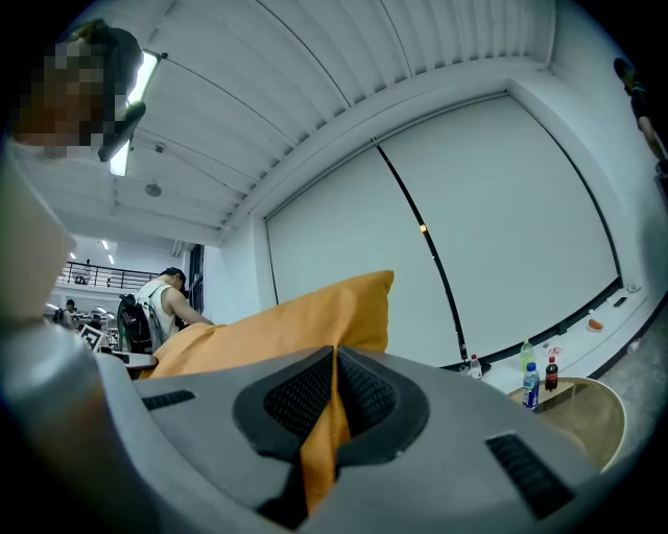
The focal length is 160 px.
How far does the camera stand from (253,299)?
1.75m

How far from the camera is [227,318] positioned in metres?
2.10

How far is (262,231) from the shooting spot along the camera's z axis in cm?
209.3

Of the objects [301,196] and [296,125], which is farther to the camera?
[301,196]

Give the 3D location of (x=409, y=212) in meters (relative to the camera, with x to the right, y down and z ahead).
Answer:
(0.582, -0.461, 1.151)

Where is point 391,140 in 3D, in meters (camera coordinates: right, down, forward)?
(0.554, -1.314, 1.274)

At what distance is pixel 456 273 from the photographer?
3.054 feet

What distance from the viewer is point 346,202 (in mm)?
1477

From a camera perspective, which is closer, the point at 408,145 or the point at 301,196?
the point at 408,145

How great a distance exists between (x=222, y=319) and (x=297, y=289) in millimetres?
1673

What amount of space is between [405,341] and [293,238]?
1.57 meters

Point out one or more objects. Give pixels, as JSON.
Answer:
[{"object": "pillow", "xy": [328, 432]}, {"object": "round pale table", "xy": [585, 412]}]

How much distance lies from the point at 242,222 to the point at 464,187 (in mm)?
2749

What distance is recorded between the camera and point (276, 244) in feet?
6.50

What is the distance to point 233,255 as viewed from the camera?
7.176ft

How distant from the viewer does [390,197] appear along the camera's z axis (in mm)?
1243

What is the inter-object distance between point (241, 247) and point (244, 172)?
1.04m

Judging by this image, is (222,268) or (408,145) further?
(222,268)
